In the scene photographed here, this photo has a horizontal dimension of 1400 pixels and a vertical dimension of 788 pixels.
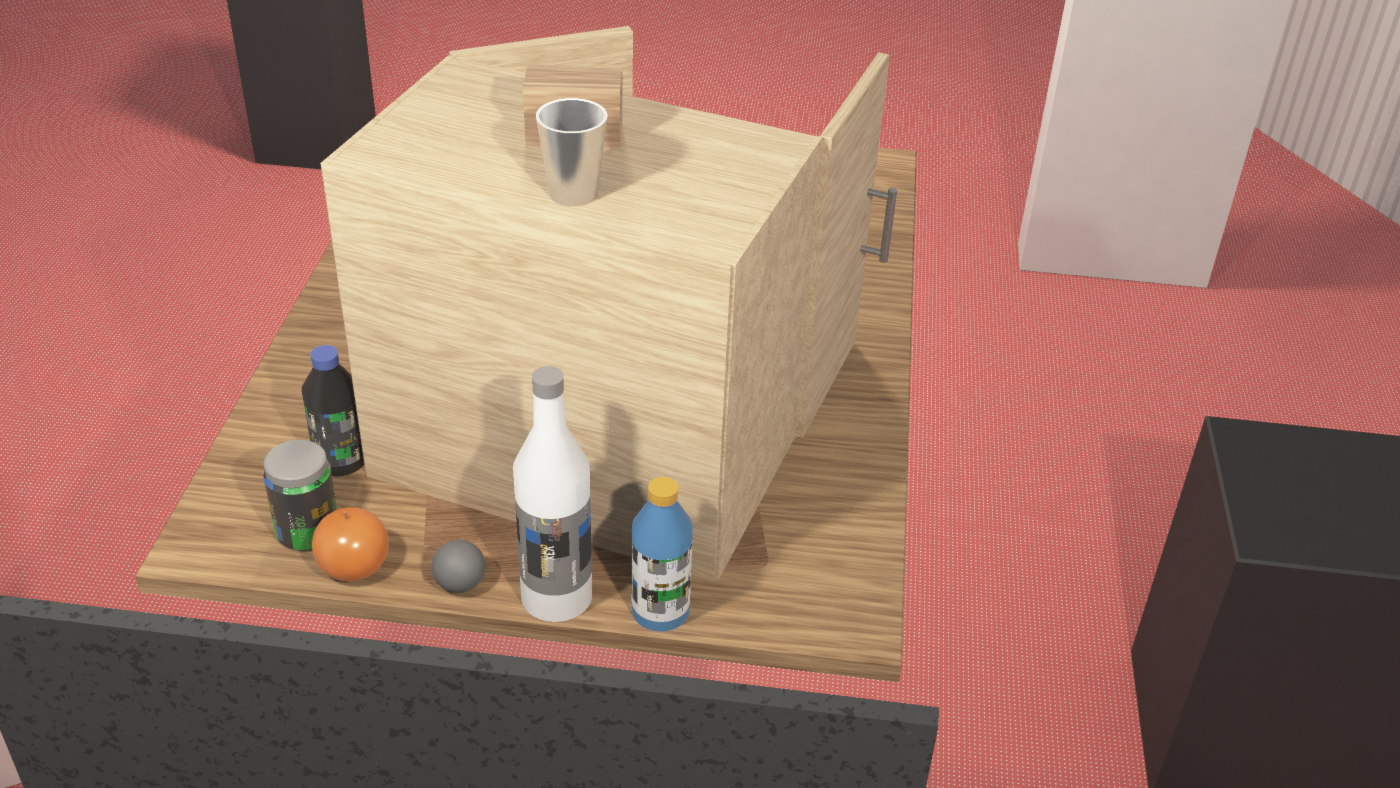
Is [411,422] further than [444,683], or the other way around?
[411,422]

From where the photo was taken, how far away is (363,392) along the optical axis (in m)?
1.67

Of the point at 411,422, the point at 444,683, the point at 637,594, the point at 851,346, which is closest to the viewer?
the point at 444,683

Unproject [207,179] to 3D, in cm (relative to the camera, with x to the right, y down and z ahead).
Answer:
(-124.7, -54.3, 379.7)

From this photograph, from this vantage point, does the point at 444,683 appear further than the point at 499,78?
No

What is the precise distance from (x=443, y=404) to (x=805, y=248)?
0.43 m

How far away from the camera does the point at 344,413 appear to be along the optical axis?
1698mm

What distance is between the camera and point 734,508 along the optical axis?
5.319 feet

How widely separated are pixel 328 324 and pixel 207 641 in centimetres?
77.1

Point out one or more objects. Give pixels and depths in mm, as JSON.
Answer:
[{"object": "bottle", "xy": [332, 411], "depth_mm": 1689}]

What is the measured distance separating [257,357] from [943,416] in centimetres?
147.5

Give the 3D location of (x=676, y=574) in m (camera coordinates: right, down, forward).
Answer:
(-0.024, 0.184, 1.530)

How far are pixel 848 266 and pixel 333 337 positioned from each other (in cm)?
67.8

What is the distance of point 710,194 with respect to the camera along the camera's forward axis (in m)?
1.47

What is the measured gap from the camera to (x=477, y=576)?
62.48 inches

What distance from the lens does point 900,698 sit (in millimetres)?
2563

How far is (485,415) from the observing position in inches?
63.52

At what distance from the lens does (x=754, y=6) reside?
15.410ft
